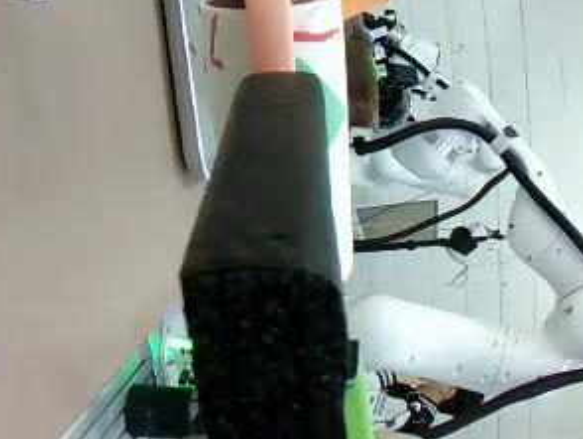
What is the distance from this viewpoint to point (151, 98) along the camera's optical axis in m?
0.755

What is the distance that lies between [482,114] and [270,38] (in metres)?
1.066

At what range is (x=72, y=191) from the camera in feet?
1.848

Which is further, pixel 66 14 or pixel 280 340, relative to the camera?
pixel 66 14

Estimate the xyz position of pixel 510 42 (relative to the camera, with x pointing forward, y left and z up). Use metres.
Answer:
(3.658, -1.183, 0.922)

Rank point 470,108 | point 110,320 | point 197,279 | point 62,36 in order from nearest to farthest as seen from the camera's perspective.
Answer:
point 197,279 → point 62,36 → point 110,320 → point 470,108

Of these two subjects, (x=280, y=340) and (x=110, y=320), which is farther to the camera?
(x=110, y=320)

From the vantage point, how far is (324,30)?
17.9 centimetres

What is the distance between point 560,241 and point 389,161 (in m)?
0.320

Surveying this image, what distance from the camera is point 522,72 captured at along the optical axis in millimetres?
3686

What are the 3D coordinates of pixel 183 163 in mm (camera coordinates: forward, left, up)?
(844, 127, 65)

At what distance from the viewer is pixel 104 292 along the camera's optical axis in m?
0.618

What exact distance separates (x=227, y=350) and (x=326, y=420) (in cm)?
1.8

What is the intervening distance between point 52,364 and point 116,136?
0.771 feet

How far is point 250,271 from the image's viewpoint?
0.087m

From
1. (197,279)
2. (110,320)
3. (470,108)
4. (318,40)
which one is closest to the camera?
(197,279)

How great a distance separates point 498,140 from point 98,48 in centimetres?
74.3

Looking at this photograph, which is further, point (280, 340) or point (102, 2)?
point (102, 2)

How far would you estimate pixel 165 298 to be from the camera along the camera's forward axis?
763mm

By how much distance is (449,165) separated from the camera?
1203 mm

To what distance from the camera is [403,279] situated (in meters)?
3.955

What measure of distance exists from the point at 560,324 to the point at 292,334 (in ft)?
3.453

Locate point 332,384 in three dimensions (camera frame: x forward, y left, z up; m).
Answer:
(0.095, -0.006, -0.022)
